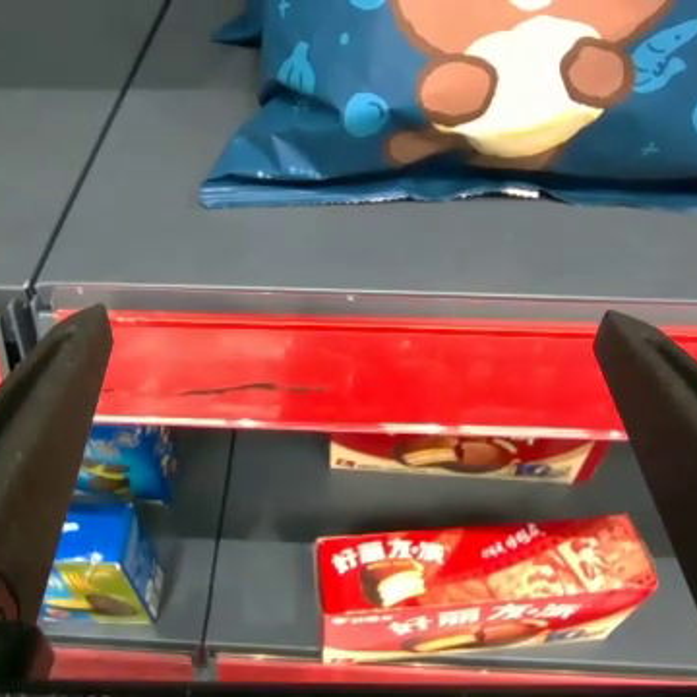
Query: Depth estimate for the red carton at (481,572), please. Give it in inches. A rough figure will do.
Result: 18 in
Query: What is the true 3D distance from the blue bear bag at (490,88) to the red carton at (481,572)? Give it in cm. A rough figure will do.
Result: 37 cm
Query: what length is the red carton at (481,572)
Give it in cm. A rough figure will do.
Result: 25 cm
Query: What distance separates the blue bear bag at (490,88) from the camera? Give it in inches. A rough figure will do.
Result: 8 in
